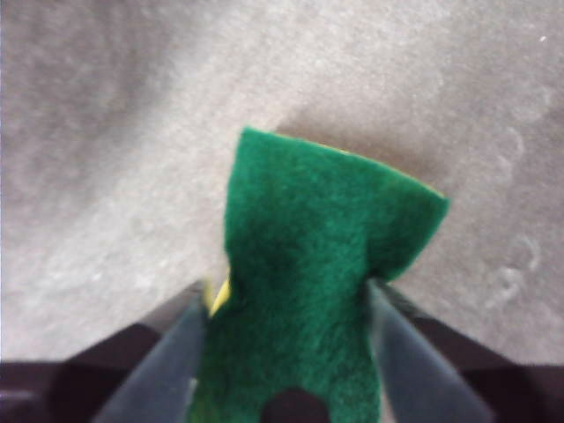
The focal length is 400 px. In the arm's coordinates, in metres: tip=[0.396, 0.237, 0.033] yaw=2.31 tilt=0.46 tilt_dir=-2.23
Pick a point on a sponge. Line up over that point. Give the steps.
Sponge: at (308, 292)
Spot straight below the gripper: (288, 287)
Error right in the picture ≈ 0.007 m
Error up in the picture ≈ 0.000 m
Picture right, in the arm's axes = (cos(yaw), sin(yaw)) = (cos(2.31), sin(2.31)) = (-0.674, 0.739)
Picture up, in the arm's axes = (-sin(yaw), cos(yaw)) = (-0.739, -0.674)
Move = error right × picture right + error up × picture up = 0.007 × (-0.674, 0.739) + 0.000 × (-0.739, -0.674) = (-0.005, 0.005) m
New position = tip + move = (0.396, 0.237) + (-0.005, 0.005) = (0.391, 0.242) m
Distance to move = √((-0.005)² + 0.005²) = 0.007 m
Lined up before the move (within 0.02 m)? 0.007 < 0.02, so yes
